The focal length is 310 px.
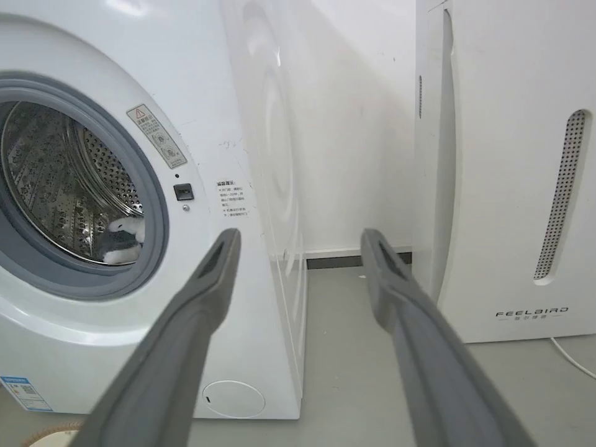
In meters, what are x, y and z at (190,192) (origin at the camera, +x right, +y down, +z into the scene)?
(-0.140, -0.040, 0.395)

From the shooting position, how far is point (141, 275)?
1.517 feet

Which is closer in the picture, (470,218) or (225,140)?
(225,140)

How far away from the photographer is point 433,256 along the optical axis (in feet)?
2.065

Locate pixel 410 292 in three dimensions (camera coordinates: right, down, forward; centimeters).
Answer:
(3.1, 1.9, 8.5)

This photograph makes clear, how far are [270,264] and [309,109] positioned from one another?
1.765 ft

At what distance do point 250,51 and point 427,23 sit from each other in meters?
0.312

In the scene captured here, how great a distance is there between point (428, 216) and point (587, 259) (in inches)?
11.48

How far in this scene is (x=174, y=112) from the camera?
0.334 m

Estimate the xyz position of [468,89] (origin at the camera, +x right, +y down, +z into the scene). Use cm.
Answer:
(25.1, -19.8, 44.5)

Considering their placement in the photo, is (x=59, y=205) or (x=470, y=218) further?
(x=59, y=205)

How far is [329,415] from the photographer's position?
0.596 m

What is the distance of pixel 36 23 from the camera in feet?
1.030

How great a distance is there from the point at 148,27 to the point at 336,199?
26.98 inches

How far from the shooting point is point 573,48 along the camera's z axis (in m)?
0.406

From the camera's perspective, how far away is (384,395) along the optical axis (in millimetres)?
619

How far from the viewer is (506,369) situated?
2.067ft

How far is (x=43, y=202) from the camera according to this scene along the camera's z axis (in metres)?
0.586

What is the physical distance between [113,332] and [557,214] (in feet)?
2.611

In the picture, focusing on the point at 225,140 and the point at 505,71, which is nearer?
the point at 225,140

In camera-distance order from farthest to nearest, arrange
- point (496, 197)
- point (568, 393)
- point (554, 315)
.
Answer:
point (554, 315), point (568, 393), point (496, 197)

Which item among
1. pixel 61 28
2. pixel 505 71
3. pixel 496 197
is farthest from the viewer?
pixel 496 197

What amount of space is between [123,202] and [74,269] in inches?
8.51
